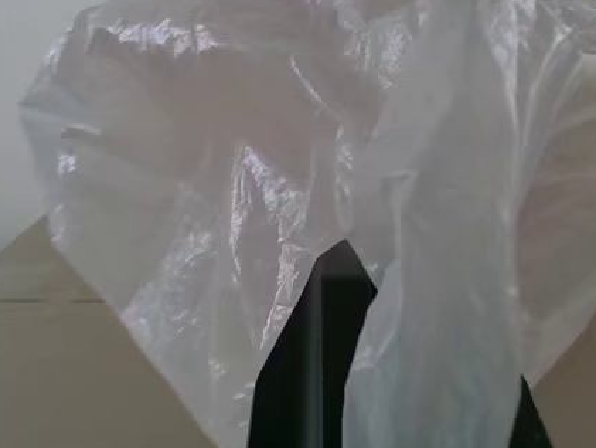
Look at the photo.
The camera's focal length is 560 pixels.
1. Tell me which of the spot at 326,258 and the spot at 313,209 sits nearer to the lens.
The spot at 326,258.
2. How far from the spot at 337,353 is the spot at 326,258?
Approx. 1.5 cm.
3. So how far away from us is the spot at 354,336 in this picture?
Approx. 7.1 cm.
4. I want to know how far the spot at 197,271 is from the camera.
Approx. 13.8 cm.
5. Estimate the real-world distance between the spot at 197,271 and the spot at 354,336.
Approx. 7.5 cm.
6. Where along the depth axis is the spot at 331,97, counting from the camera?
Approx. 12.8 cm.
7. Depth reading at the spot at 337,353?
Approx. 6.9 cm.
